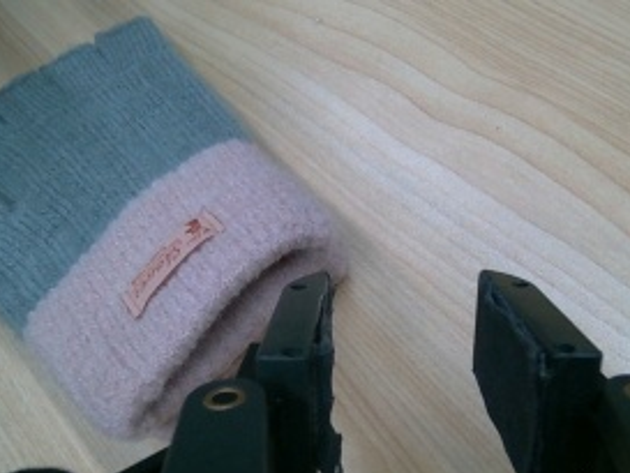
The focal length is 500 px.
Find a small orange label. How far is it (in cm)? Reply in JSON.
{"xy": [204, 227], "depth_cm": 13.2}
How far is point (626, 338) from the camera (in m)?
0.148
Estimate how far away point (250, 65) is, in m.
0.205
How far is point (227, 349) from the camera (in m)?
0.131
